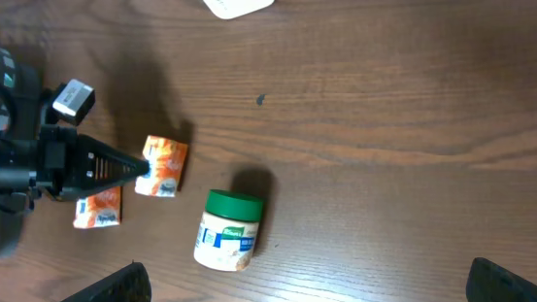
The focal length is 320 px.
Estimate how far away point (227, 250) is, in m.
0.348
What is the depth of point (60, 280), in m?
0.493
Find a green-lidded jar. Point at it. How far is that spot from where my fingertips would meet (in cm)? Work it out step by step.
Where the fingertips would meet: at (302, 289), depth: about 9.5 cm
Green-lidded jar: at (233, 209), depth: about 34.9 cm
Ahead = object depth - fingertip depth = 34.9 - 9.5 = 25.4 cm
Right of the fingertips: about -7.7 cm
Down from the fingertips: about 0.5 cm
Straight-line distance = sqrt(ahead^2 + right^2 + down^2) = sqrt(25.4^2 + (-7.7)^2 + 0.5^2) = 26.5 cm
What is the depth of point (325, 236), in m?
0.381
